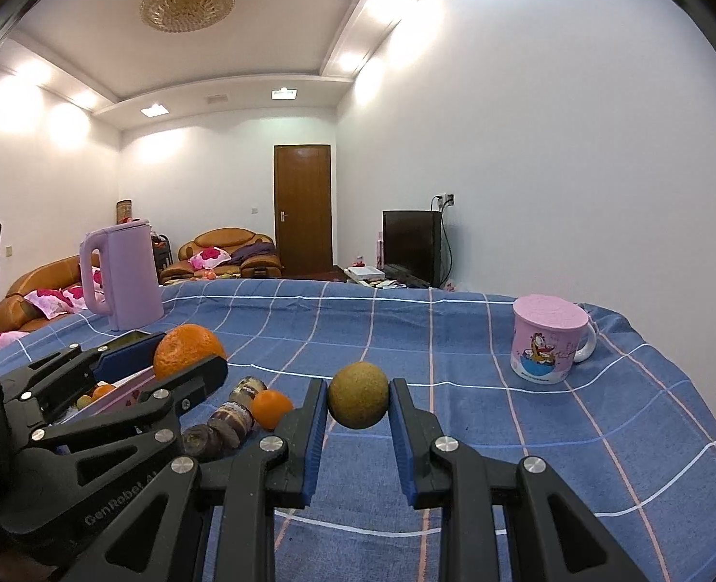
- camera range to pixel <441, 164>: 1.68 m
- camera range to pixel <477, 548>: 0.04 m
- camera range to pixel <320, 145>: 4.23 m
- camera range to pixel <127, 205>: 3.42 m
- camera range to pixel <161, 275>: 3.07 m
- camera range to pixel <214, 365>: 0.13 m
